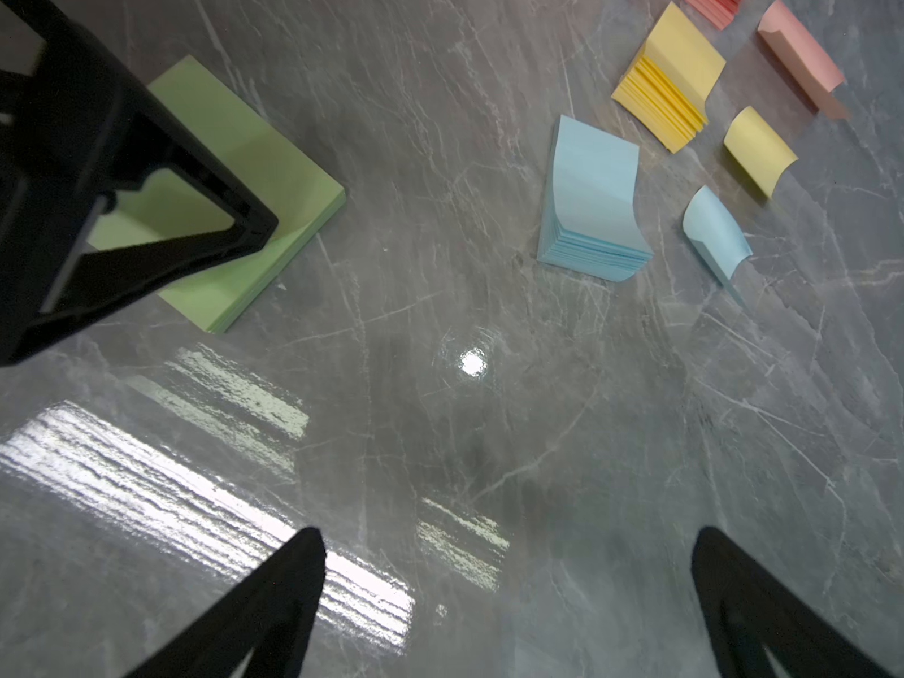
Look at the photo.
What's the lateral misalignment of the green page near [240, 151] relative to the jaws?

Just about 11.5 centimeters left.

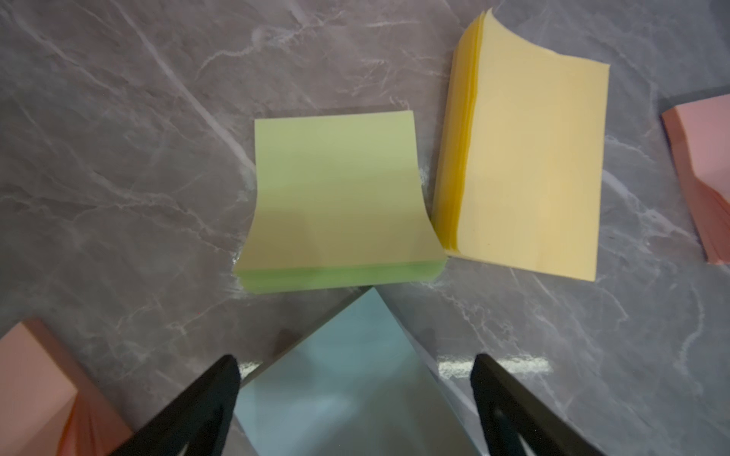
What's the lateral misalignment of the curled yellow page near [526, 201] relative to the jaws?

Just about 7.7 centimeters right.

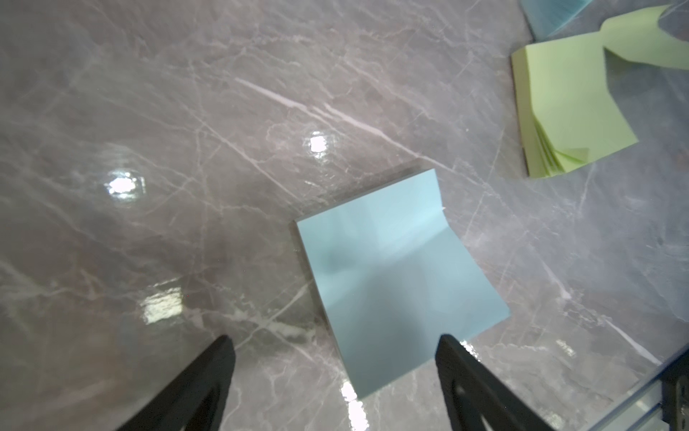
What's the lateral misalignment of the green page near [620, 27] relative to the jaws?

Just about 21.3 centimeters right.

